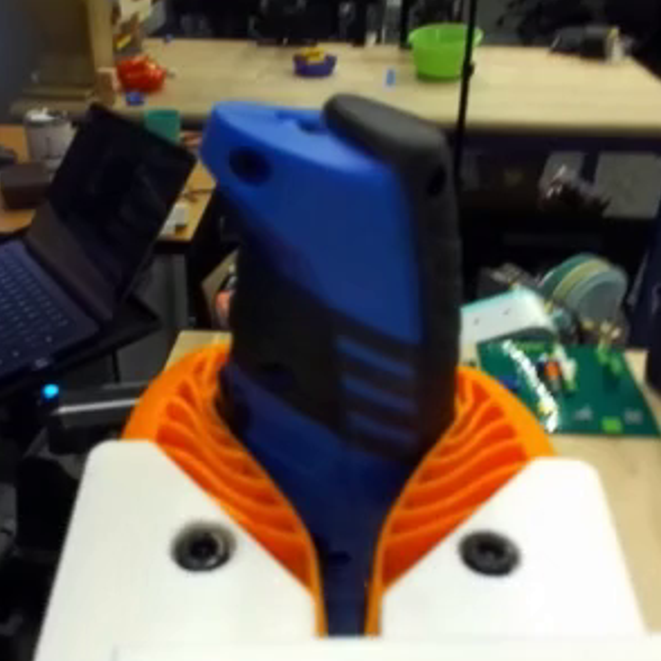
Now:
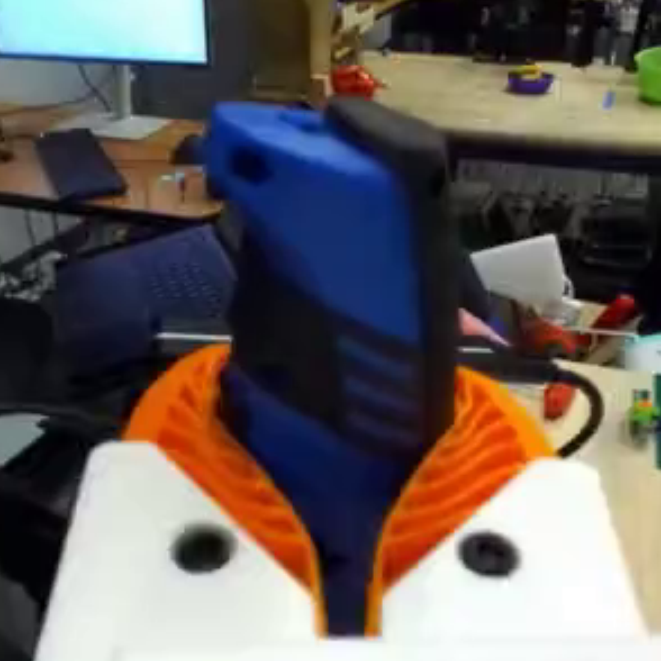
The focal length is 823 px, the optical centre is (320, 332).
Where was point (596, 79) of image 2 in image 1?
[376, 58]
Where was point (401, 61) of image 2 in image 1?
[184, 48]
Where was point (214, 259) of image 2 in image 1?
[31, 277]
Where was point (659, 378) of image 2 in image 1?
[480, 346]
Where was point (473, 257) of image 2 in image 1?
hidden
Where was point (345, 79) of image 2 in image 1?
[132, 71]
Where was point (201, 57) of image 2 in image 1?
out of view
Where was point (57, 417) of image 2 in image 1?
out of view
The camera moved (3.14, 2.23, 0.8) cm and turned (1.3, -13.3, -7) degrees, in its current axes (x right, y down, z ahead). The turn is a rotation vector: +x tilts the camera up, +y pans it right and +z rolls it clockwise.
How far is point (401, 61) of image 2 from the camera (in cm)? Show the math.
In image 1: (184, 48)
Lens distortion: small
Without the rotation = (184, 48) rotated by (-1.3, 13.3, 7) degrees = (410, 68)
Disparity in x = 410 - 401 = 9 px, too small to triangulate
Depth ≈ 275.7 cm
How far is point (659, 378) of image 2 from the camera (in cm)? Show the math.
In image 1: (480, 346)
Lens distortion: small
Without the rotation = (480, 346) rotated by (-1.3, 13.3, 7) degrees = (687, 400)
Disparity in x = 687 - 659 = 28 px
Pixels from centre = 687 - 320 = 367 px
Depth = (focal length × move right - pixels from centre × move ahead) / disparity = (823 × 3.14 - 367 × 0.8) / 28 = (2584.22 - 293.6) / 28 = 2290.62 / 28 = 81.8 cm
